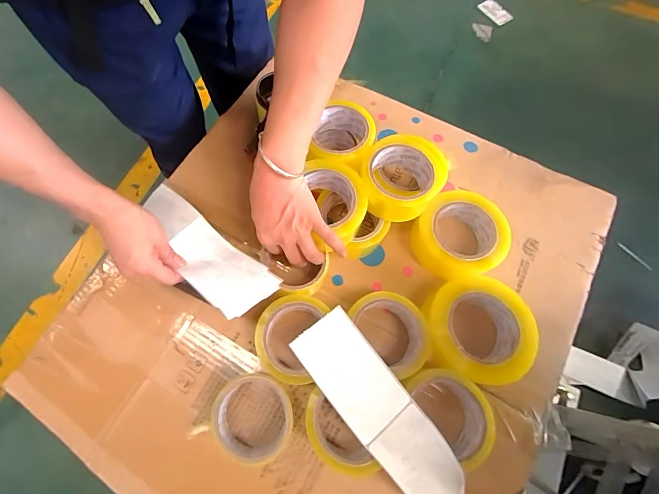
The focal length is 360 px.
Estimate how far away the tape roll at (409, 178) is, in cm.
48.8
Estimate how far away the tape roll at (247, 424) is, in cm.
42.9
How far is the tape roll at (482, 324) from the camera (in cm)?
45.3
